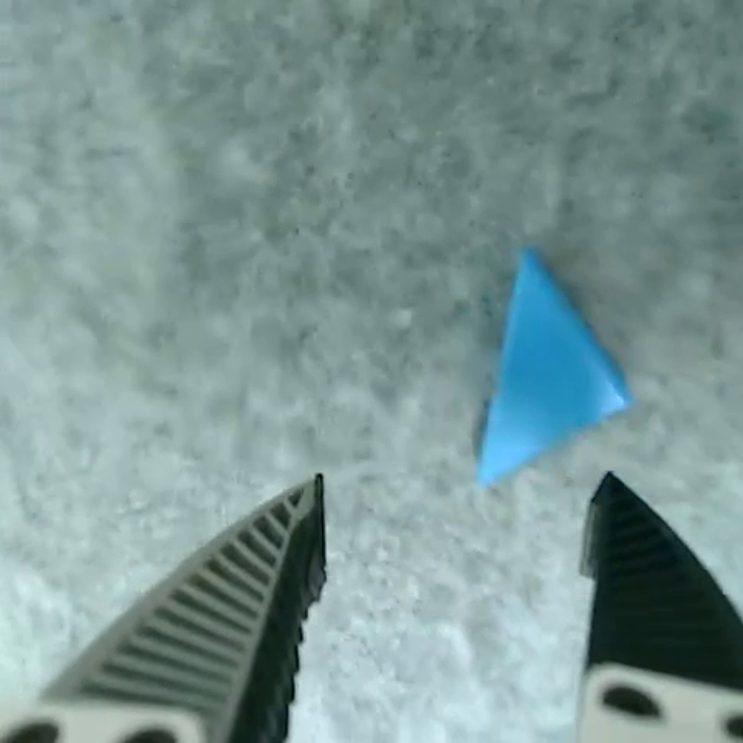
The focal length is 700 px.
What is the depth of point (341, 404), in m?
0.14
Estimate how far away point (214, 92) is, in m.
0.12
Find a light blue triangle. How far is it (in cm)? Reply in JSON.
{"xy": [561, 383], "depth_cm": 13.0}
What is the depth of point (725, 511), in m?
0.14
